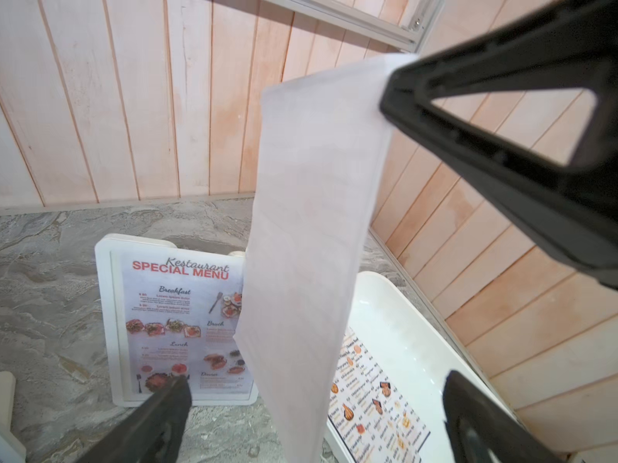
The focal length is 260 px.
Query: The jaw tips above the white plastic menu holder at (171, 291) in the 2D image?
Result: no
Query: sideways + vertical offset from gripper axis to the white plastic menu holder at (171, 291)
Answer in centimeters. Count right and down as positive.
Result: (-13.5, 6.5)
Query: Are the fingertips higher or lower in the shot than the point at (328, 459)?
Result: higher
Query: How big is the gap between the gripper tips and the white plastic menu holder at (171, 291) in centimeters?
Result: 20.0
